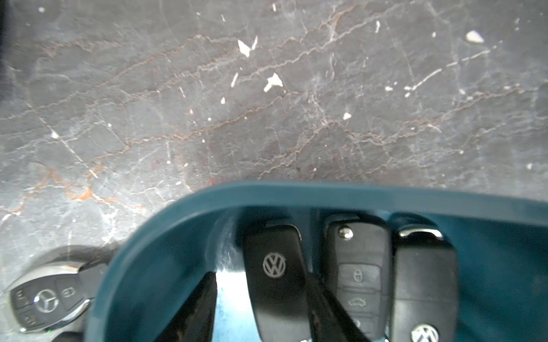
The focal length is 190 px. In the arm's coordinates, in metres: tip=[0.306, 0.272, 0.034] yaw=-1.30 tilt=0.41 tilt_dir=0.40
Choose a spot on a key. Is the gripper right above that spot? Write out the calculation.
Key: at (275, 266)
Spot straight below the gripper: (265, 276)
Offset right in the image ~ 0.004 m
Offset up in the image ~ 0.005 m
Image right, in the arm's axes = (cos(yaw), sin(yaw)) = (cos(-1.30), sin(-1.30)) = (0.267, -0.964)
Image up, in the arm's axes = (-sin(yaw), cos(yaw)) = (0.964, 0.267)
Move = offset right * image right + offset up * image up = 0.004 * (0.267, -0.964) + 0.005 * (0.964, 0.267) = (0.006, -0.003) m
Goal = tip + move = (0.306, 0.272) + (0.006, -0.003) = (0.312, 0.269) m
Length of the move = sqrt(0.006**2 + (-0.003)**2) = 0.007 m
Lined up (within 0.02 m)? 0.007 < 0.02, so yes
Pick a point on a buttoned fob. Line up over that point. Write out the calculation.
Buttoned fob: at (359, 274)
Spot straight below the gripper: (265, 276)
Offset right in the image ~ 0.047 m
Offset up in the image ~ 0.002 m
Image right, in the arm's axes = (cos(yaw), sin(yaw)) = (cos(-1.30), sin(-1.30)) = (0.267, -0.964)
Image up, in the arm's axes = (-sin(yaw), cos(yaw)) = (0.964, 0.267)
Move = offset right * image right + offset up * image up = 0.047 * (0.267, -0.964) + 0.002 * (0.964, 0.267) = (0.014, -0.045) m
Goal = tip + move = (0.306, 0.272) + (0.014, -0.045) = (0.320, 0.227) m
Length of the move = sqrt(0.014**2 + (-0.045)**2) = 0.047 m
Lined up already (within 0.02 m)? 0.047 >= 0.02, so no
